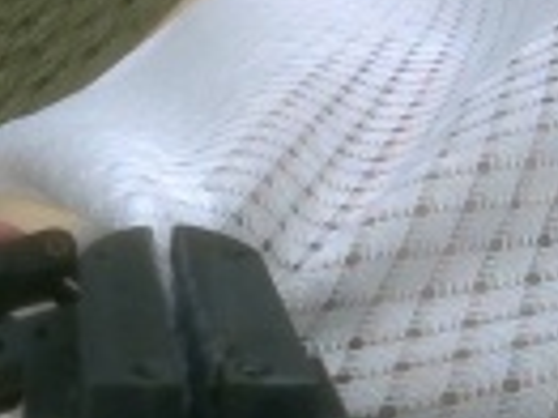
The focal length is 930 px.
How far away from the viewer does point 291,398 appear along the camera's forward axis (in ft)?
0.258

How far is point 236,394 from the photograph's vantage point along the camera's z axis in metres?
0.078

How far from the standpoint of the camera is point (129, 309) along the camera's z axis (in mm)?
89

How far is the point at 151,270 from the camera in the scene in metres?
0.099

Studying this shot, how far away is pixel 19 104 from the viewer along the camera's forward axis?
1.151 feet

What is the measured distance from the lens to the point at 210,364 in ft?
0.270

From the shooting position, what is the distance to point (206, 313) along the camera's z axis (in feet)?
0.288

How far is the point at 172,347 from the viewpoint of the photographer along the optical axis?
0.274 feet

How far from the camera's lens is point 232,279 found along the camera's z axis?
9.5 cm
